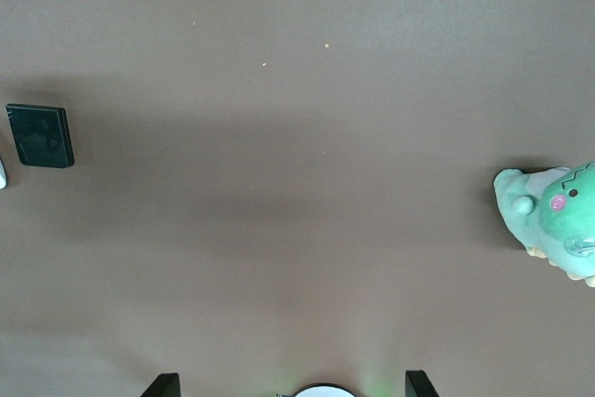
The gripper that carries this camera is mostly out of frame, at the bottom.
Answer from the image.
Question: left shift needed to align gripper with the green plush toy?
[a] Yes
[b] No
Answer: [b]

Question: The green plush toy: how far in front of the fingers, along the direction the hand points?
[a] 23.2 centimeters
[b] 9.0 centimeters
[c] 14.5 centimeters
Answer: [a]

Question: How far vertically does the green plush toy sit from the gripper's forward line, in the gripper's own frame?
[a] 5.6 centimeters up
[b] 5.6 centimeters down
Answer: [a]

